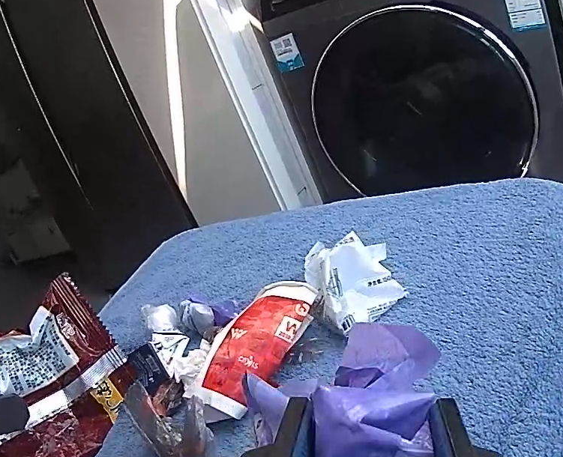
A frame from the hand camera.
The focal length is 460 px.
Pixel [274, 449] — depth (cm)? Looks like 9.3 cm.
closer one? pixel [303, 168] / pixel [160, 173] Closer: pixel [303, 168]
i need the depth for pixel [77, 366]
Report lengths in cm. Around 22.8 cm.
Let me know the depth of pixel [307, 177]. Report lengths in cm. About 115.5 cm.
Judging from the image, how far is pixel [77, 366] from pixel [307, 177] (cm)? My estimate is 96.4 cm.
How far are pixel [274, 449] and pixel [160, 173] from each other (cm)? Roughly 134.9 cm in a straight line.
